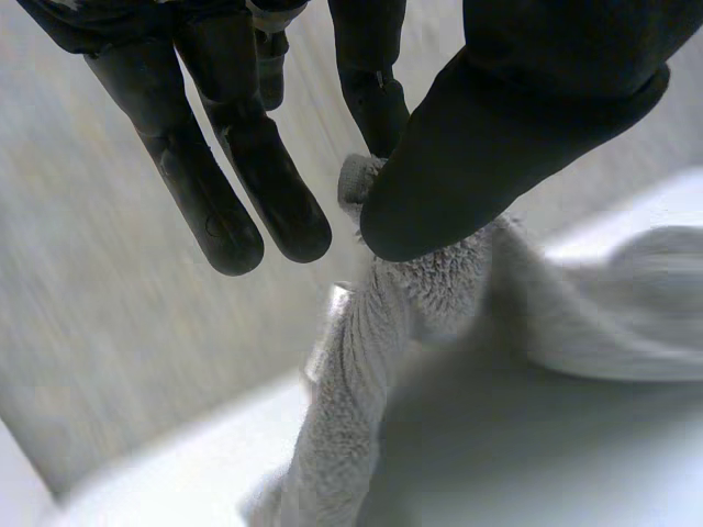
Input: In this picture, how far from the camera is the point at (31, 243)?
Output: About 0.557 m.
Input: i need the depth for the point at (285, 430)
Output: About 0.511 m.
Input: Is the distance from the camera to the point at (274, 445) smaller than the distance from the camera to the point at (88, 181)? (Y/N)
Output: Y.
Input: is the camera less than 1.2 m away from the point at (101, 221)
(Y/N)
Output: Y.
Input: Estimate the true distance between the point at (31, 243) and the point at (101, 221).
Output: About 0.089 m.
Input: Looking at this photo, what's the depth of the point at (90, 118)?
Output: About 0.559 m.
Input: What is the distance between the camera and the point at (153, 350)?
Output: About 0.611 m.
